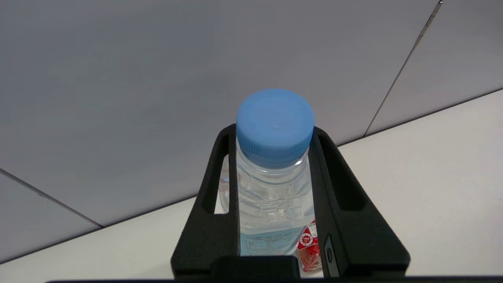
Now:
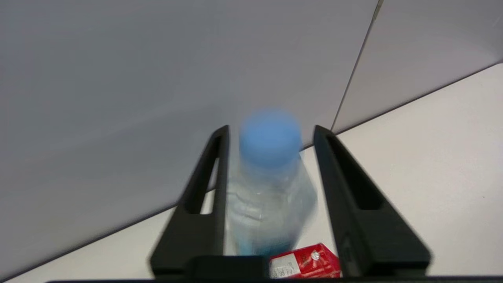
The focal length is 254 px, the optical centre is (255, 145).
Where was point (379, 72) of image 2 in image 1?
[415, 87]
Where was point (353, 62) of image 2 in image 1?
[393, 79]
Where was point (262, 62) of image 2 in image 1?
[323, 80]
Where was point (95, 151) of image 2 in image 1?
[199, 137]
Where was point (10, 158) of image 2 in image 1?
[154, 138]
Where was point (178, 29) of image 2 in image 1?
[274, 60]
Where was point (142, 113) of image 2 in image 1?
[236, 113]
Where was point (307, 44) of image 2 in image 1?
[358, 67]
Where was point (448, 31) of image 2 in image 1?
[483, 53]
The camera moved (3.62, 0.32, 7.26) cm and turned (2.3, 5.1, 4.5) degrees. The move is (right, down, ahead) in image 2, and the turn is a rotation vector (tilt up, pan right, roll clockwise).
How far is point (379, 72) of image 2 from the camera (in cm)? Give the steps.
Match in image 1: (415, 87)
Lens distortion: small
Corrected for the turn = (415, 87) rotated by (-2.3, -5.1, -4.5) degrees = (380, 89)
Disparity in y = 89 - 72 = 17 px
Pixels from centre = 89 - 145 = -56 px
Depth = (focal length * move down - pixels from centre * move ahead) / disparity = (254 * 0.32 - (-56) * 7.26) / 17 = (81.28 - (-406.56)) / 17 = 487.84 / 17 = 28.7 cm
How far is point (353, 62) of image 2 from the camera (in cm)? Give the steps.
Match in image 1: (393, 79)
Lens distortion: small
Corrected for the turn = (393, 79) rotated by (-2.3, -5.1, -4.5) degrees = (359, 83)
Disparity in y = 83 - 62 = 21 px
Pixels from centre = 83 - 145 = -62 px
Depth = (focal length * move down - pixels from centre * move ahead) / disparity = (254 * 0.32 - (-62) * 7.26) / 21 = (81.28 - (-450.12)) / 21 = 531.4 / 21 = 25.3 cm
